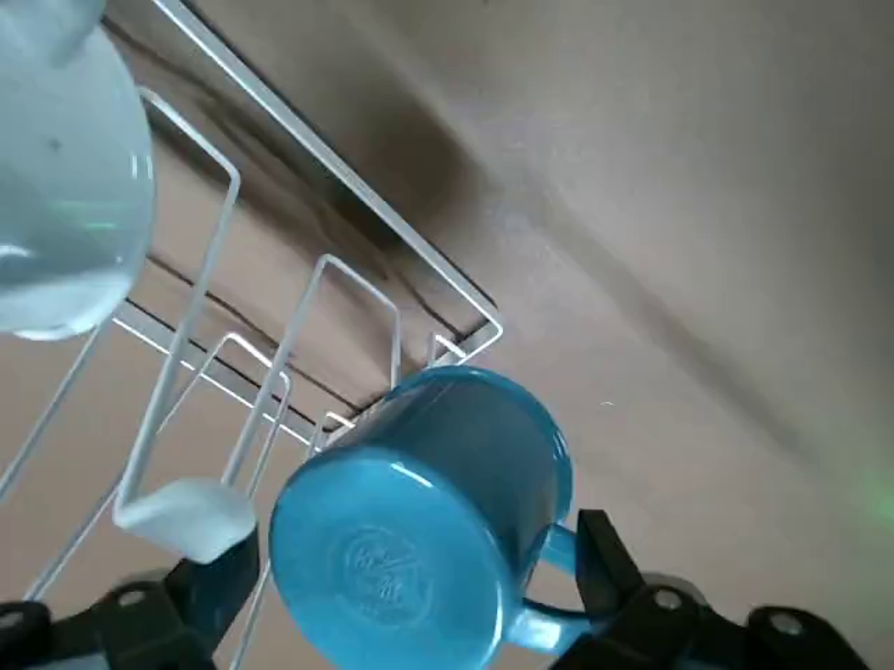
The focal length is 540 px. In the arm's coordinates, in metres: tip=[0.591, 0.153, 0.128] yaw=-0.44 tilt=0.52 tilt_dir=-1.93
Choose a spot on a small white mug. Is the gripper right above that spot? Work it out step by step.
Small white mug: at (62, 196)
Spot straight below the gripper: (420, 518)
Error right in the image ≈ -0.059 m
Error up in the image ≈ 0.098 m
Image right, in the arm's axes = (cos(yaw), sin(yaw)) = (cos(-0.44), sin(-0.44)) = (0.905, -0.426)
Image up, in the arm's axes = (-sin(yaw), cos(yaw)) = (0.426, 0.905)
Move = error right · image right + error up · image up = -0.059 · (0.905, -0.426) + 0.098 · (0.426, 0.905) = (-0.012, 0.114) m
Target = tip + move = (0.591, 0.153) + (-0.012, 0.114) = (0.579, 0.267) m
Length of the move = √((-0.012)² + 0.114²) = 0.115 m
Lined up (within 0.02 m)? 0.115 ≥ 0.02, so no
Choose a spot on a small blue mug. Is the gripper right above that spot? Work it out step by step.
Small blue mug: at (419, 524)
Spot straight below the gripper: (420, 518)
Error right in the image ≈ 0.002 m
Error up in the image ≈ 0.027 m
Image right, in the arm's axes = (cos(yaw), sin(yaw)) = (cos(-0.44), sin(-0.44)) = (0.905, -0.426)
Image up, in the arm's axes = (-sin(yaw), cos(yaw)) = (0.426, 0.905)
Move = error right · image right + error up · image up = 0.002 · (0.905, -0.426) + 0.027 · (0.426, 0.905) = (0.013, 0.024) m
Target = tip + move = (0.591, 0.153) + (0.013, 0.024) = (0.604, 0.177) m
Length of the move = √(0.013² + 0.024²) = 0.027 m
Lined up (within 0.02 m)? 0.027 ≥ 0.02, so no
